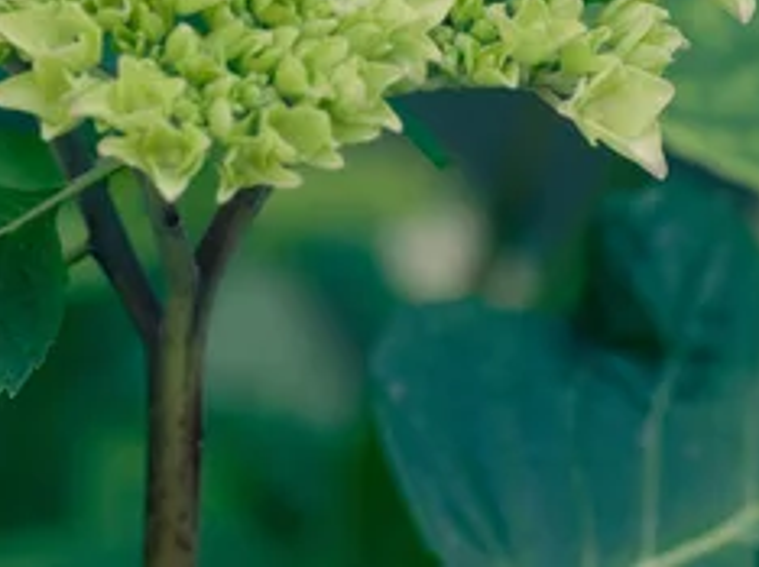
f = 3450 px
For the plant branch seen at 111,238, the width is 0.4 centimetres.
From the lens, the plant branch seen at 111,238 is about 31.0 centimetres away.
